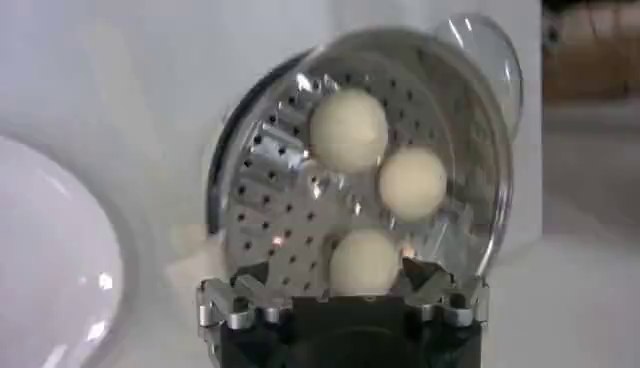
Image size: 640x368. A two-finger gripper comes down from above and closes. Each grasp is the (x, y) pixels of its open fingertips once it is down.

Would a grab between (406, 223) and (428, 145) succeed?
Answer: Yes

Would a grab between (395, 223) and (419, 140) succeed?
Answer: Yes

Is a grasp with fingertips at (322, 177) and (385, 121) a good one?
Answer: Yes

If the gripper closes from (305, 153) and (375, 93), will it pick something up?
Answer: Yes

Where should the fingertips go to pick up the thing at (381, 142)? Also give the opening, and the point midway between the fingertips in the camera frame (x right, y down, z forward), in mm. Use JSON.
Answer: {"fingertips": [[341, 179], [350, 81]], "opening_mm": 90, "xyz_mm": [22, -53, 303]}

